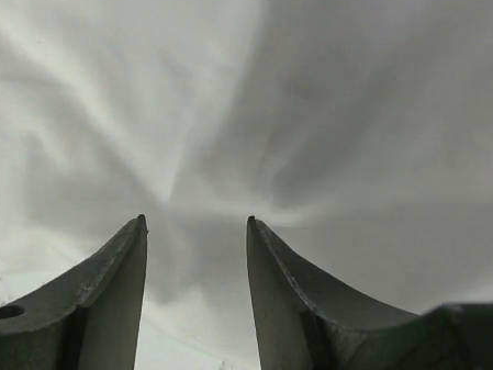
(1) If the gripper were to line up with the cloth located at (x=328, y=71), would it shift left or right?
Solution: right
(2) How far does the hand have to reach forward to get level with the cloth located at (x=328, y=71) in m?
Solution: 0.040
